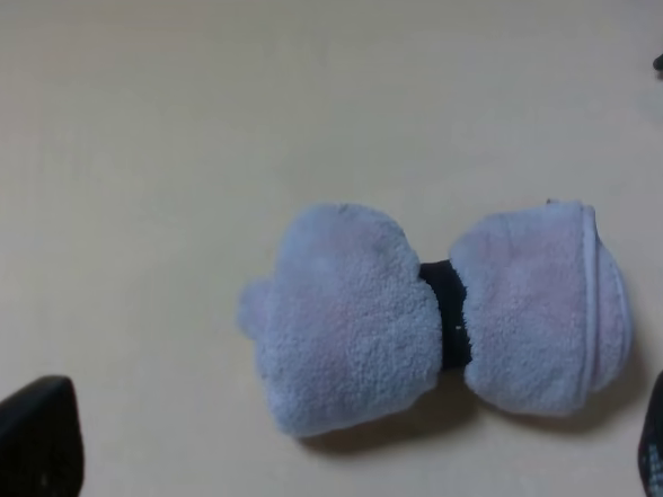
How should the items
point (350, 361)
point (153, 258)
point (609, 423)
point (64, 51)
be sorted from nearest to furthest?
point (350, 361)
point (609, 423)
point (153, 258)
point (64, 51)

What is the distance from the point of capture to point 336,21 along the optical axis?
20.80 inches

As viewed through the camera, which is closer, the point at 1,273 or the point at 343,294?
the point at 343,294

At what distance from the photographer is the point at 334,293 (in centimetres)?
30.6

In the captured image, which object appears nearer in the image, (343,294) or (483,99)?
(343,294)

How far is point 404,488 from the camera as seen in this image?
0.344 m

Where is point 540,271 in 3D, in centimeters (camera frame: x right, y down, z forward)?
(9.5, 1.0, 31.2)

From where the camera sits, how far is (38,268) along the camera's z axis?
429 millimetres

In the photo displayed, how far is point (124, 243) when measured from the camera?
434mm

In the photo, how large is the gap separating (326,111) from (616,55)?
0.209 m

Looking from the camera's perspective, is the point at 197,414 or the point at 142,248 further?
the point at 142,248

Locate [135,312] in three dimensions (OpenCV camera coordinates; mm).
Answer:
(-116, 38, 408)

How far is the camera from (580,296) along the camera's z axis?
0.306m

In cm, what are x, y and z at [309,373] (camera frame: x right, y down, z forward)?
(-1.0, 5.5, 30.2)

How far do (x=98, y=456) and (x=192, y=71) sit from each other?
28.2cm

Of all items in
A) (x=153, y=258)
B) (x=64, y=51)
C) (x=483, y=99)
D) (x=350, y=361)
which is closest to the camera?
(x=350, y=361)

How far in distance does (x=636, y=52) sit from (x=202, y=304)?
34.9 cm

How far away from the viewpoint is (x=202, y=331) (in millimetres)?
398

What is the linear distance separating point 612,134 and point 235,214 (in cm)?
25.2

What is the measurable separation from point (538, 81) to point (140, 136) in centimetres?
28.0

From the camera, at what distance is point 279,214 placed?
0.438 meters

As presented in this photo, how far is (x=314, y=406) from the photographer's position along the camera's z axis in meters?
0.308

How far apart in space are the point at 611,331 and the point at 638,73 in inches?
9.76
